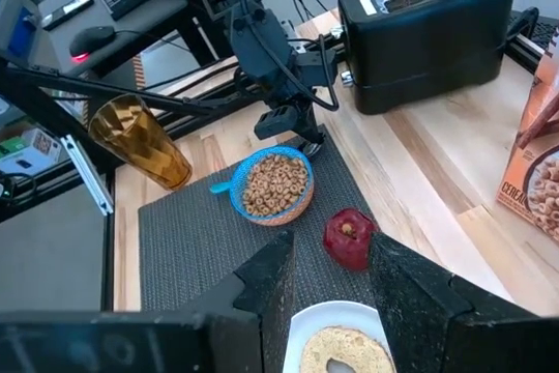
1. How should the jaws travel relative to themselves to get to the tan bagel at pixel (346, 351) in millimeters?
40 right, 242 down, 187 forward
